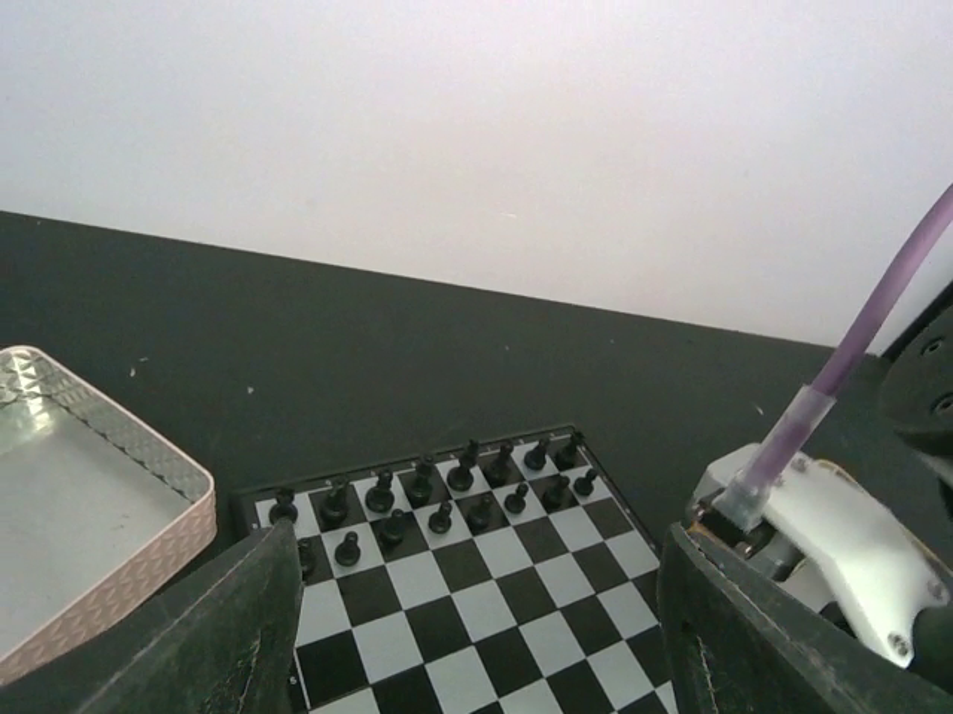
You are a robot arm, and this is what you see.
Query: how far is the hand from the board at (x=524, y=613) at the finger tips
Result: That's about 293 mm.
